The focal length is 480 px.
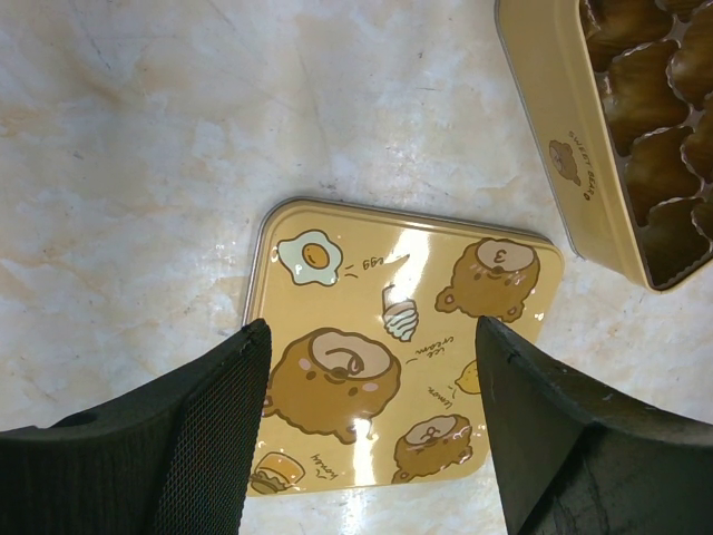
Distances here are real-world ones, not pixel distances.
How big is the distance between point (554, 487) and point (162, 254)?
0.201 metres

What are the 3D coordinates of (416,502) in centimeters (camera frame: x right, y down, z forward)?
(4.5, 17.5, 35.6)

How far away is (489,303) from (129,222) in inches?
7.78

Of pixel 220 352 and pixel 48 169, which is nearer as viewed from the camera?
pixel 220 352

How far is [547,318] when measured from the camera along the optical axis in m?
0.323

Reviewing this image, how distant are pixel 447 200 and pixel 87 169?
0.577ft

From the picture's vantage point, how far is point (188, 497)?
3.13 inches

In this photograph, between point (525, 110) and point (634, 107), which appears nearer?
point (634, 107)

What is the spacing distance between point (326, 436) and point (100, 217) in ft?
0.565

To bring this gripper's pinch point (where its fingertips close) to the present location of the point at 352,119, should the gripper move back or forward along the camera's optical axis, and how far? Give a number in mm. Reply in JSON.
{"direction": "forward", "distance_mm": 85}

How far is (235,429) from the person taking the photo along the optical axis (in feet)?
0.355

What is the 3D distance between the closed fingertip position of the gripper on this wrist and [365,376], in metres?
0.139

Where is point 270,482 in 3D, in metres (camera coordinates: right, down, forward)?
(-0.052, 0.129, 0.289)

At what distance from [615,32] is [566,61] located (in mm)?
34

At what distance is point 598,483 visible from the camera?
0.235 ft

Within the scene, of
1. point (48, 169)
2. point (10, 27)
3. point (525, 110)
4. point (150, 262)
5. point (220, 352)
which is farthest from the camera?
point (525, 110)

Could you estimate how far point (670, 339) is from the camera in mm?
370

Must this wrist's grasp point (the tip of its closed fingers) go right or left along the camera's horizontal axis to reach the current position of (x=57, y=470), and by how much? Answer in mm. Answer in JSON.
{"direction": "left", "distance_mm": 34}

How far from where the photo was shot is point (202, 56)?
0.677 feet

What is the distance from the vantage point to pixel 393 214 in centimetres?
25.1

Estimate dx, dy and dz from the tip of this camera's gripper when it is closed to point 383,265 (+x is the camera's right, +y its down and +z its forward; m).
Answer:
(0.009, -0.020, 0.106)

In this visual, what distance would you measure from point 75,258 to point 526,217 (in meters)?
0.241

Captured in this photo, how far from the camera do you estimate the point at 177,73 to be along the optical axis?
20.6cm

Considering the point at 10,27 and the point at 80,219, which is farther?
the point at 80,219

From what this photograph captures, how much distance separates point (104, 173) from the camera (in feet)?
0.699

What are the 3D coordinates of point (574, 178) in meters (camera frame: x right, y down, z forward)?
(0.118, -0.048, 0.256)

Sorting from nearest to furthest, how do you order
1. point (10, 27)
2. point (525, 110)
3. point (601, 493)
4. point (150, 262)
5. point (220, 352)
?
point (601, 493), point (220, 352), point (10, 27), point (150, 262), point (525, 110)
